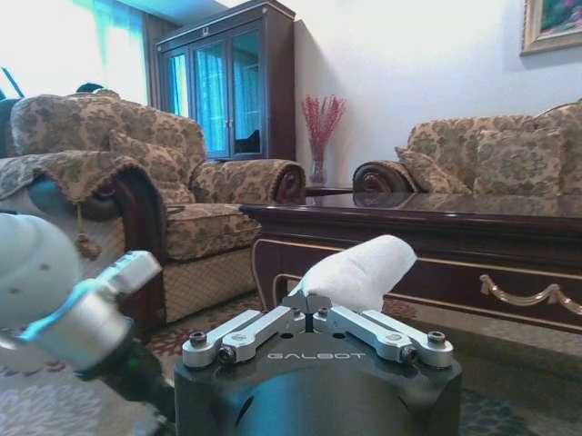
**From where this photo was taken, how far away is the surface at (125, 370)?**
Approximately 14 inches

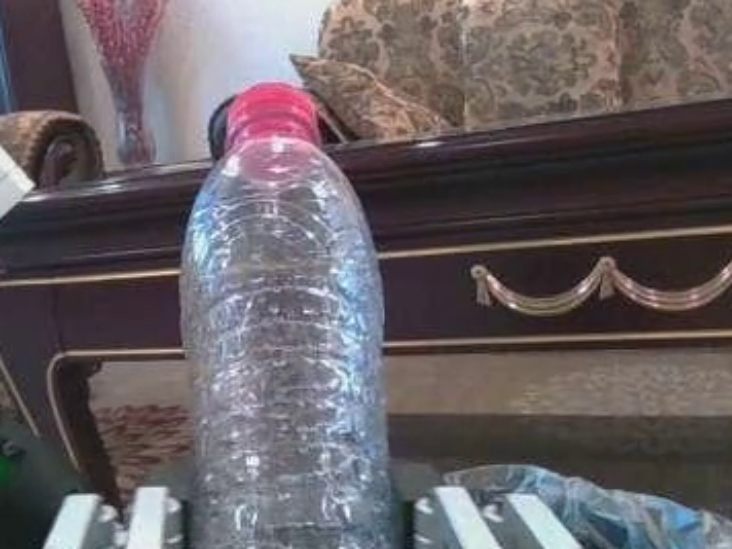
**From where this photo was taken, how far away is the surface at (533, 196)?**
Approximately 30 inches

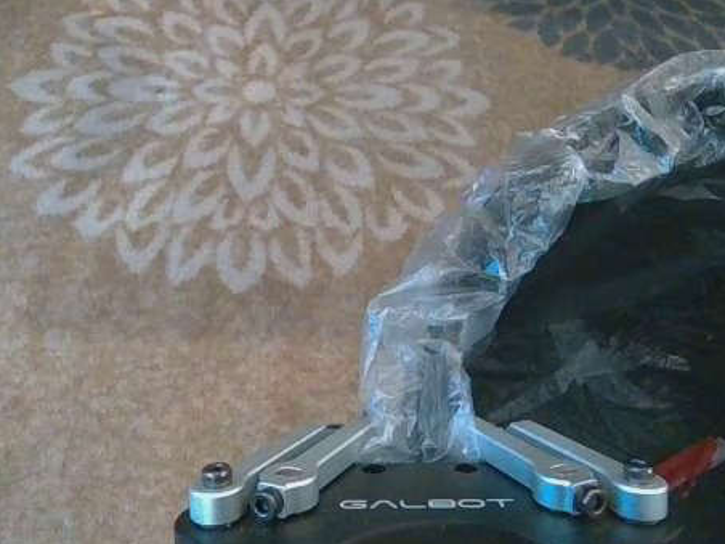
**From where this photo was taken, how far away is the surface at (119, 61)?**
Approximately 25 inches

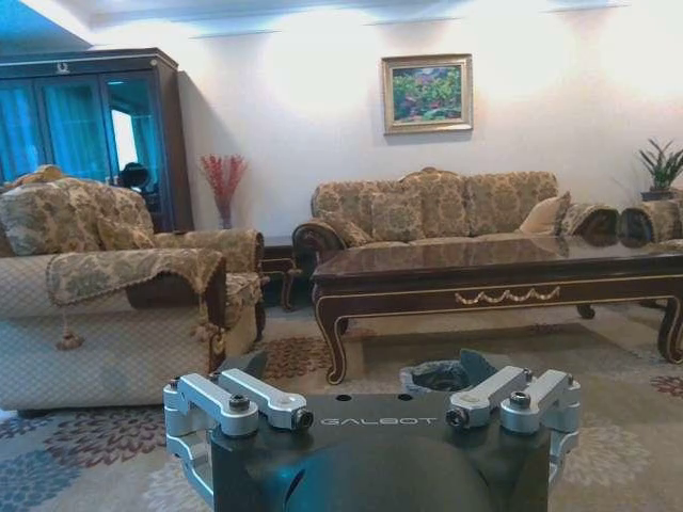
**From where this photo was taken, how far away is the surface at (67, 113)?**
Approximately 134 inches

